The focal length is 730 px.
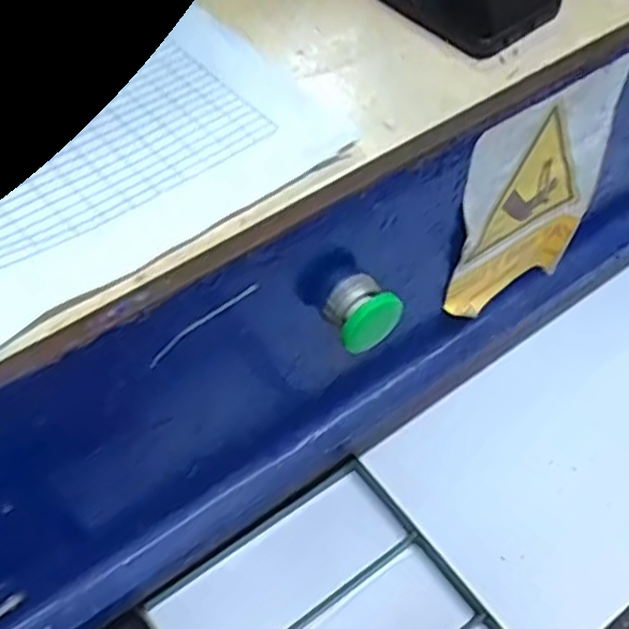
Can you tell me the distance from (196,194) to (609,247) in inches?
14.53

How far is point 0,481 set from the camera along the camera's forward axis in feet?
1.22

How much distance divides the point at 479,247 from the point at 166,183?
0.20m

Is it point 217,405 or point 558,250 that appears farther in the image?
point 558,250

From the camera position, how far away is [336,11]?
44.7cm

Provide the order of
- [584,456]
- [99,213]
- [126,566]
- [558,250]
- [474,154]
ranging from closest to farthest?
[99,213], [474,154], [126,566], [558,250], [584,456]

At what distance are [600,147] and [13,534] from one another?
0.42 metres

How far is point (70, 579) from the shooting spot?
0.42 m

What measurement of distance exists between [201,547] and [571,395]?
147.9cm

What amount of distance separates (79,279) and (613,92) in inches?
12.69

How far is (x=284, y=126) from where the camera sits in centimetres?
38.8

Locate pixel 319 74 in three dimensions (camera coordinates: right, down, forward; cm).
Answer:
(0.4, -12.7, 41.0)

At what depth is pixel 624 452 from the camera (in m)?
1.75

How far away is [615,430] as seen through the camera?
1753mm

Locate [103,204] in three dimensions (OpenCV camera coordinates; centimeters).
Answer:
(-9.6, -4.9, 35.9)

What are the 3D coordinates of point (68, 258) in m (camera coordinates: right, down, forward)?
(-0.107, -0.023, 0.340)

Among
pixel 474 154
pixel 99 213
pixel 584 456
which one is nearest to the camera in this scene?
pixel 99 213

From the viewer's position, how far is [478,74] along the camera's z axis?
411mm

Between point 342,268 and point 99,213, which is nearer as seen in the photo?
point 99,213

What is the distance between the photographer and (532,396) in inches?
69.63

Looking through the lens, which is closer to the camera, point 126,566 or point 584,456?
point 126,566

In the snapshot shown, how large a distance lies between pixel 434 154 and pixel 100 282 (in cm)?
17.1

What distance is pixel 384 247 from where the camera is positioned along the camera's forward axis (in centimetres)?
40.2
